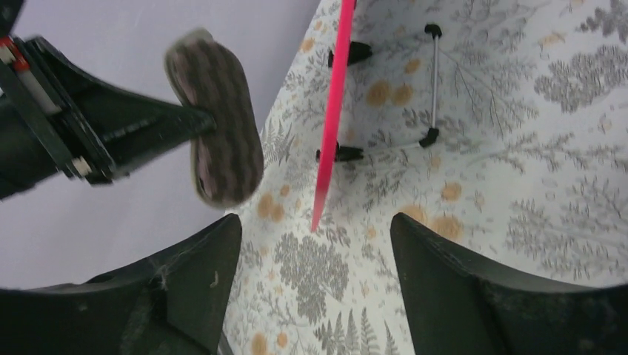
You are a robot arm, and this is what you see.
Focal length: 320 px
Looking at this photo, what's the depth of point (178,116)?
Approximately 24.8 cm.
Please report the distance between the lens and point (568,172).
Approximately 25.7 cm.
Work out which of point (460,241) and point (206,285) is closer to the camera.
Point (206,285).
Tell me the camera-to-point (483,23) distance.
Approximately 34.4 cm.
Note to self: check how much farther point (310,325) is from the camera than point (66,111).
Approximately 20.5 cm.
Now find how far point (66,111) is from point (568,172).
Approximately 37.4 cm.
